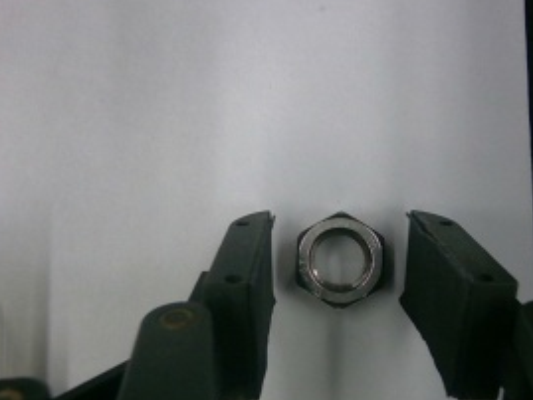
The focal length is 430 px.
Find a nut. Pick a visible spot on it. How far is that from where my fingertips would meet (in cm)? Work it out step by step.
Where the fingertips would meet: at (343, 244), depth ≈ 11.4 cm
Nut: at (337, 294), depth ≈ 10.1 cm
Forward = object depth − fingertip depth = 10.1 − 11.4 = -1.3 cm
Right of the fingertips ≈ -0.2 cm
Down from the fingertips ≈ 1.1 cm
Distance = √(forward² + right² + down²) = √((-1.3)² + (-0.2)² + 1.1²) = 1.7 cm
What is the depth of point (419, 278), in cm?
8.8
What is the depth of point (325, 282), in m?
0.104
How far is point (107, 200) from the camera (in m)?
0.119
